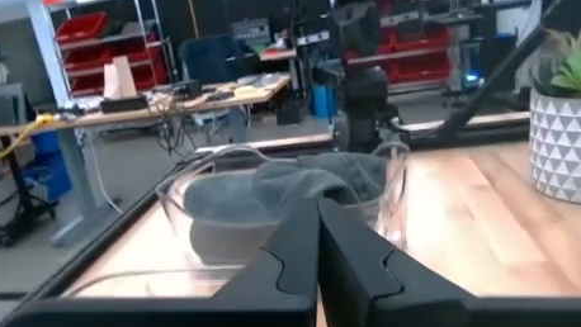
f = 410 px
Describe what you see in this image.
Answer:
Dark gripper fingers point toward a clear container holding grey cloth on a wooden table, with a potted plant to the right and a cluttered workshop with desks and red bins behind.
Find the depth of the spot at (x=100, y=100).
Answer:
2.54m
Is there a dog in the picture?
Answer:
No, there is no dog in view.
Which one is less deep in the scene, the spot at (x=433, y=246) or the spot at (x=8, y=274)?
Answer:
The spot at (x=433, y=246)
How far does the camera sit from the point at (x=277, y=190)?
Answer:
0.39m
How far from the point at (x=277, y=190) is the spot at (x=433, y=246)?
Answer:
0.19m
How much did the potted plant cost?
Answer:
Can't tell from the photo.
